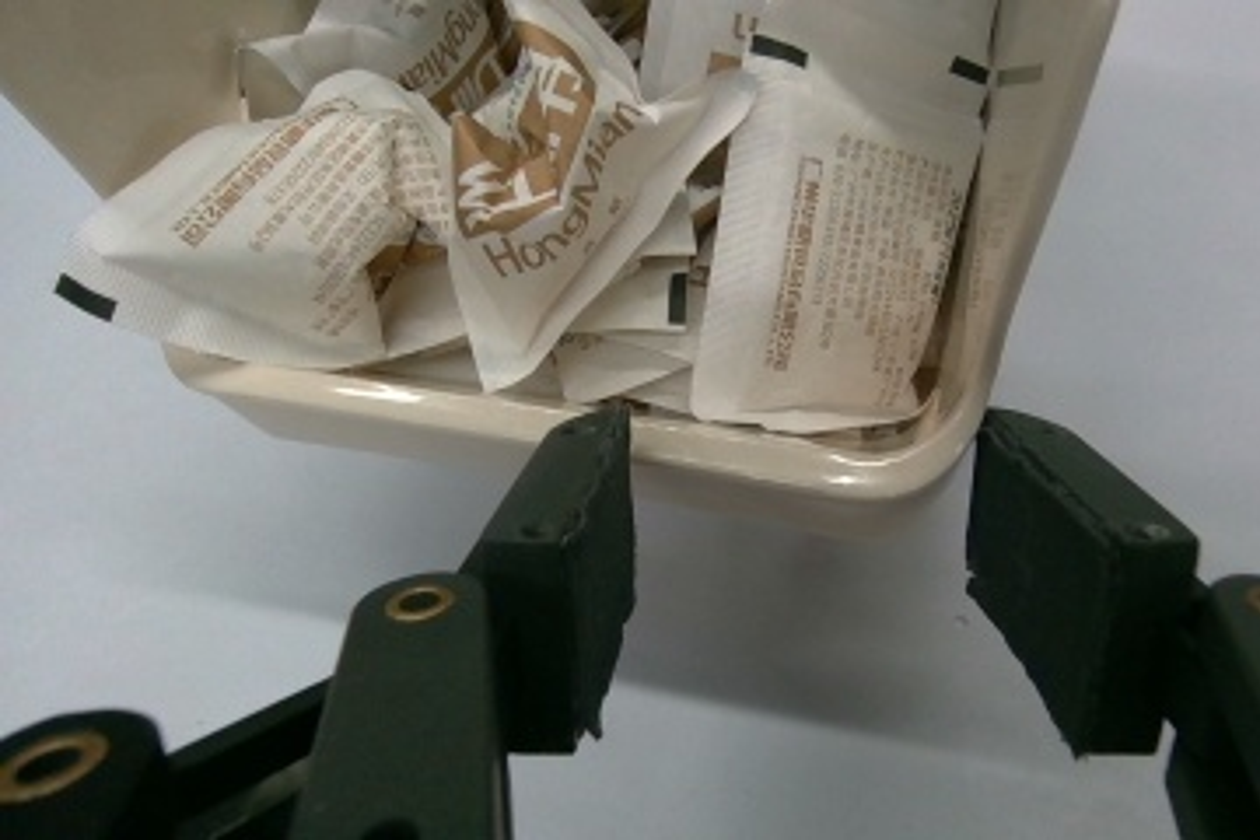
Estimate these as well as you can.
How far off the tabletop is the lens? Around 0.145 m
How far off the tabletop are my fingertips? Around 0.047 m
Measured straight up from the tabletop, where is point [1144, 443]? Around 0.000 m
